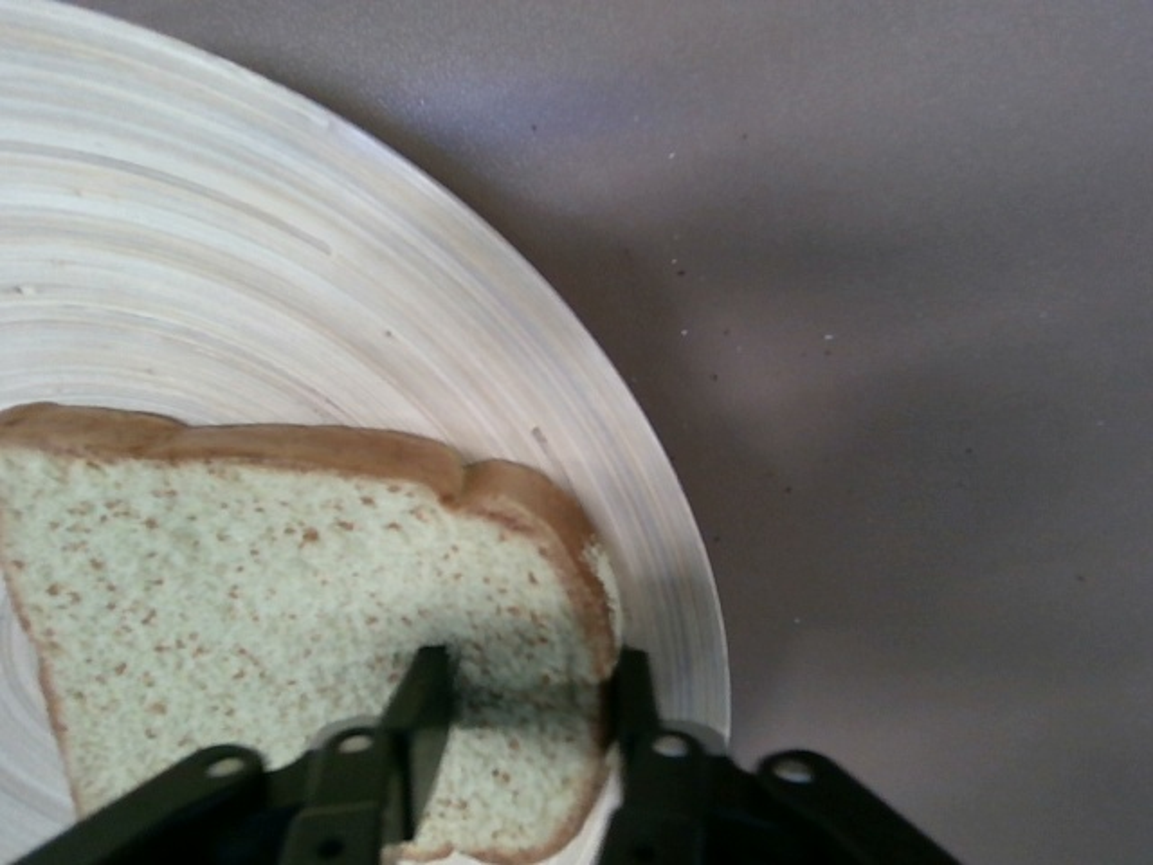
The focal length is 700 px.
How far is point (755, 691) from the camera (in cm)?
19.5
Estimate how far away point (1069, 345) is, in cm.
16.4
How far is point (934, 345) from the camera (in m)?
0.165
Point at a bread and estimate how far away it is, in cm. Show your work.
Position in the image: (222, 584)
Edges: (19, 614), (613, 662)
Size in the image = sqrt((613 - 19)^2 + (662 - 614)^2) = 596 px
Real size: about 13.2 cm
Depth = focal length * real size / size in the image = 700 * 13.2 / 596 = 15.5 cm
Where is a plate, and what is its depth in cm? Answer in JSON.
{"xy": [222, 256], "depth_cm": 13.5}
